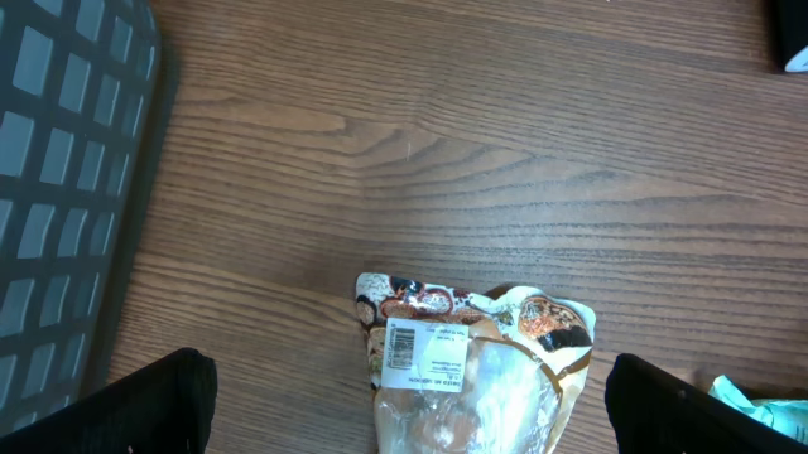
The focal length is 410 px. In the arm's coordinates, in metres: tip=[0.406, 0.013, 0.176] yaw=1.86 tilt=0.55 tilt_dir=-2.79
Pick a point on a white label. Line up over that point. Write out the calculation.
White label: pixel (424, 346)
Spot straight below the gripper: (414, 306)
Offset right in the picture ~ 0.006 m
Offset up in the picture ~ -0.022 m
Picture right, in the arm's axes = (cos(yaw), sin(yaw)) = (cos(1.86), sin(1.86)) = (-0.285, 0.958)
Picture up, in the arm's axes = (-sin(yaw), cos(yaw)) = (-0.958, -0.285)
Move = offset right * picture right + offset up * picture up = 0.006 * (-0.285, 0.958) + (-0.022) * (-0.958, -0.285) = (0.019, 0.012) m
New position = tip + move = (0.406, 0.013) + (0.019, 0.012) = (0.425, 0.025) m
Distance to move = sqrt(0.019**2 + 0.012**2) = 0.022 m
Lined up before the move (within 0.02 m)? 0.022 >= 0.02, so no
